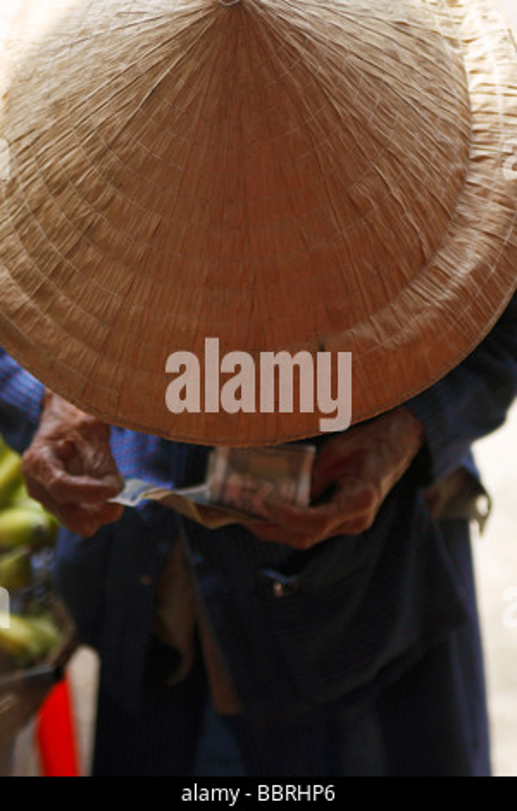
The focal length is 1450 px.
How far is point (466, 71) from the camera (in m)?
1.002
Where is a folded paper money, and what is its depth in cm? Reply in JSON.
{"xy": [235, 485], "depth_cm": 110.1}
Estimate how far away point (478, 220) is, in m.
0.965
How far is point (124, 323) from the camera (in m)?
0.926
